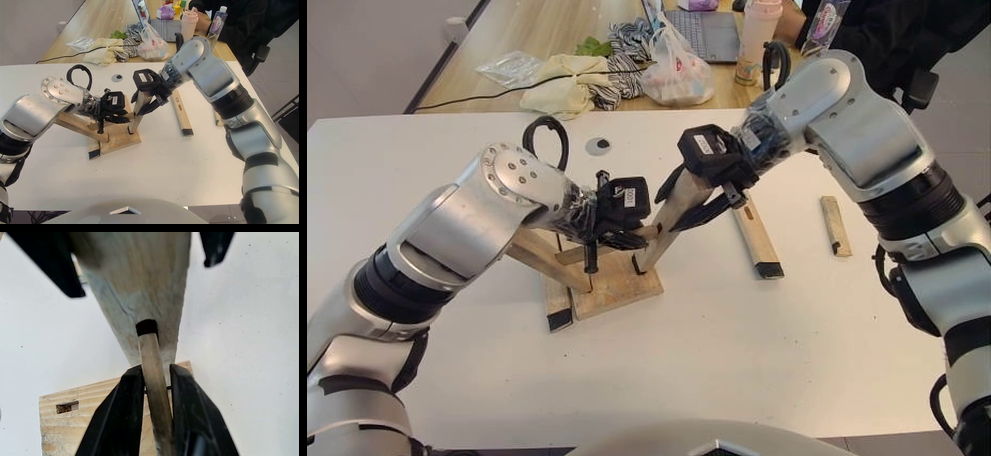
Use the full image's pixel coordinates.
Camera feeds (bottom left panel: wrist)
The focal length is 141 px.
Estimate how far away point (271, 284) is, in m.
0.207
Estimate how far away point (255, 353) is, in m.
0.194
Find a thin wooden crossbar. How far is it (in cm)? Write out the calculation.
Pixel: (155, 390)
Endpoints: (147, 396), (167, 393)
Size in the image = √((167 - 147)² + (396 - 393)²) = 20 px
Physical size ≈ 1.1 cm
Distance from the camera = focal length × physical size / size in the image = 141 × 1.1 / 20 = 7.8 cm
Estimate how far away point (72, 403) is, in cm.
19.2
